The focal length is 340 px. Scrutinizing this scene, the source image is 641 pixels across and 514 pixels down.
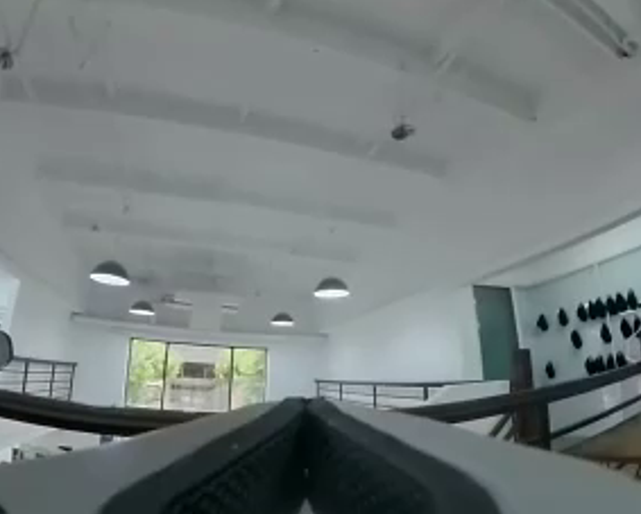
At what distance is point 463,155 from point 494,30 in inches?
73.97

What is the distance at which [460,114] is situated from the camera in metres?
3.363

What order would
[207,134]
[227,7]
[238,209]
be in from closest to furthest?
[227,7]
[207,134]
[238,209]

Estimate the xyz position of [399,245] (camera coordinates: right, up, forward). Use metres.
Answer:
(1.278, 0.177, 5.443)

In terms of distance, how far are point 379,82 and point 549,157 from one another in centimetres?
189.9

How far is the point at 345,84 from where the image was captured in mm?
3041

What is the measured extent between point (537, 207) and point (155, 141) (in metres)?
4.317

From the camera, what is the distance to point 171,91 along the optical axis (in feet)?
9.904

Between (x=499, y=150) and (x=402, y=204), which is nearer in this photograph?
(x=499, y=150)

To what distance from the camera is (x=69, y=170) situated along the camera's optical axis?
3.911 metres

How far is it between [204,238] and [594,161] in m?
5.341

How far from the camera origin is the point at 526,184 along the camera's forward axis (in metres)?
3.338

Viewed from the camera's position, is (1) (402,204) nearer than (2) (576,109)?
No

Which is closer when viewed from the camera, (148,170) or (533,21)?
(533,21)

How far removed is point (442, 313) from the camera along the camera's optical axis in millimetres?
4931

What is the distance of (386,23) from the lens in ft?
7.775

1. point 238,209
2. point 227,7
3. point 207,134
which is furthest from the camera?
point 238,209

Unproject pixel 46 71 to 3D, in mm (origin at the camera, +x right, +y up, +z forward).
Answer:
(-2695, 1799, 2499)

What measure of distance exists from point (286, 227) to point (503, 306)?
3.670 meters

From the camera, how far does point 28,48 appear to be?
220.8 centimetres

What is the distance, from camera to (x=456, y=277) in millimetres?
4288

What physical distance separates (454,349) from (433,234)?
1.666 m

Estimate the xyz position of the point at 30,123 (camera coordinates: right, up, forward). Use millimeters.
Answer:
(-3415, 1533, 3075)
